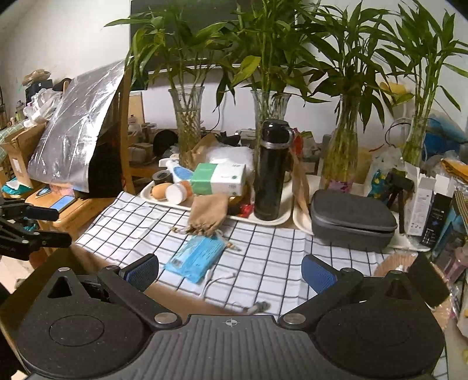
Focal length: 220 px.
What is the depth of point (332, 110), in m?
0.917
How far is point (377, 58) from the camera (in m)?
0.713
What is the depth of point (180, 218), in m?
0.545
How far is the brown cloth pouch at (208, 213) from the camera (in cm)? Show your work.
Physical size: about 9.0 cm
Opposite edges: (190, 211), (226, 216)
Size in the image = sqrt((226 - 190)^2 + (216 - 211)^2) = 36 px
Distance = focal length * physical size / size in the image = 220 * 9.0 / 36 = 55.0 cm
